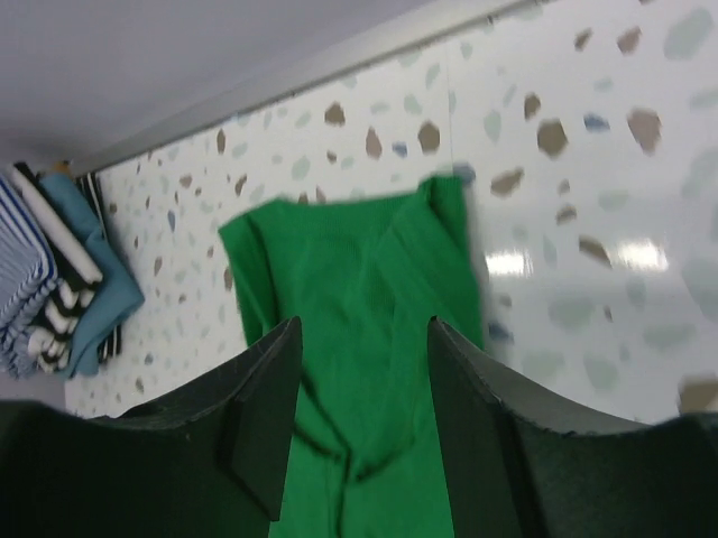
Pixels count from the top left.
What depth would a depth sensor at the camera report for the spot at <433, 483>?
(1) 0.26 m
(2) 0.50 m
1

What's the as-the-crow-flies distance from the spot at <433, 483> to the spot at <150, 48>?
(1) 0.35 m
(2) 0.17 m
1

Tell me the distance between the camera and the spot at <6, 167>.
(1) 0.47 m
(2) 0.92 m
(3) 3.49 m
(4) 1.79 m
1

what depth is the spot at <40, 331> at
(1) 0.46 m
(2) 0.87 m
1

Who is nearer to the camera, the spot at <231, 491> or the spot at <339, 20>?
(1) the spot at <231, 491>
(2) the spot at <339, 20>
1

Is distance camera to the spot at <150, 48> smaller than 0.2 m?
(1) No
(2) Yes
1

